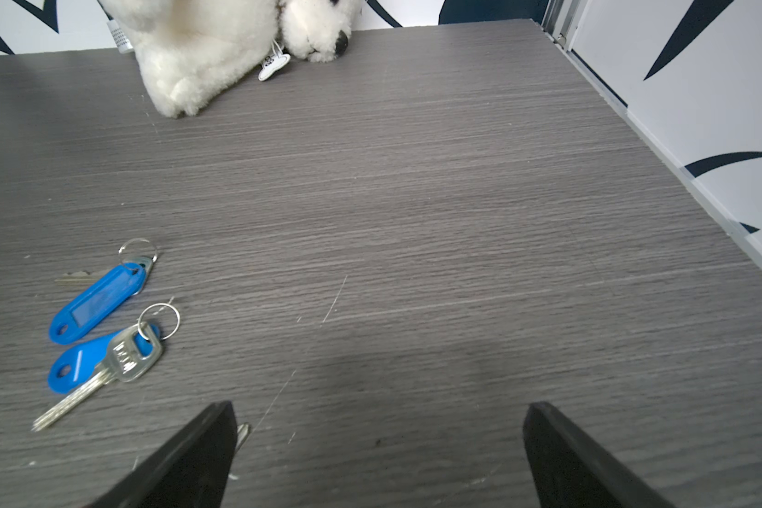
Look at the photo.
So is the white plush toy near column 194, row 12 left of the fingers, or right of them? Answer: For the white plush toy near column 194, row 12, it's left.
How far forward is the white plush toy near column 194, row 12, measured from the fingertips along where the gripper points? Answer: It's 222 mm.
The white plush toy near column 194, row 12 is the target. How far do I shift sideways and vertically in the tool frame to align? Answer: The gripper should go 151 mm to the left and 128 mm up.
